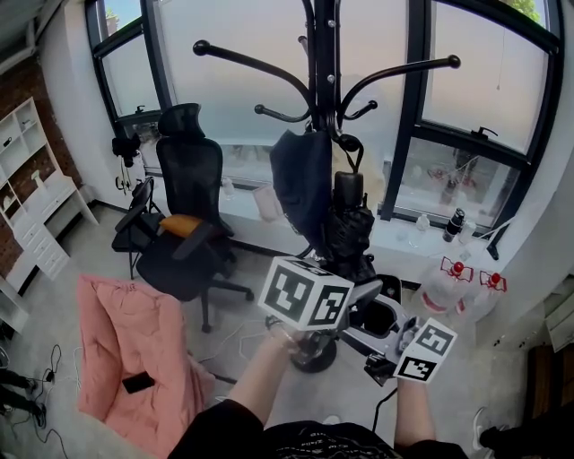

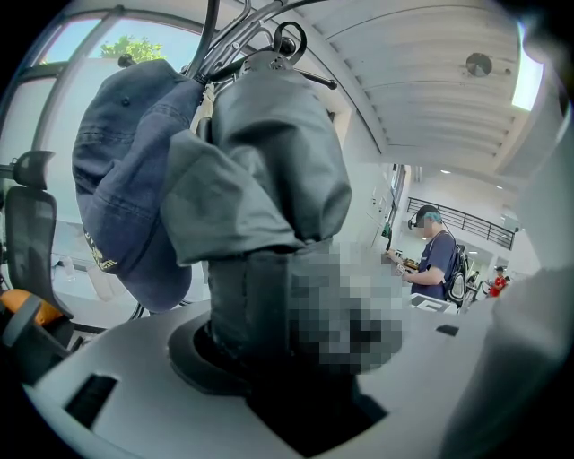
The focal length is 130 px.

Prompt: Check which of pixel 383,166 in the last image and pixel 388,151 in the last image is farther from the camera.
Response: Pixel 383,166 in the last image.

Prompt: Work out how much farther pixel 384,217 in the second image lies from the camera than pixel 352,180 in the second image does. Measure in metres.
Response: Approximately 0.3 m.

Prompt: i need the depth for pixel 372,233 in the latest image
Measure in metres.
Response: Approximately 1.3 m.

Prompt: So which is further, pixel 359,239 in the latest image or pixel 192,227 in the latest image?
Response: Pixel 359,239 in the latest image.

